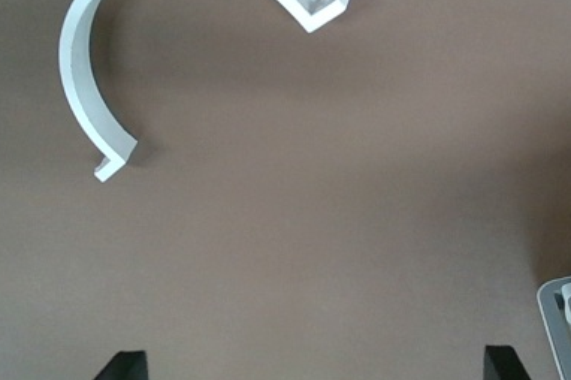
How far forward must the end effector still travel before its fingertips draw level with the white C-shaped clip? Tell me briefly.
Answer: Estimated 15.6 cm.
Need the left-right offset of the white C-shaped clip wrt the fingertips. Tell me briefly.
Answer: 1.3 cm to the left, more or less.
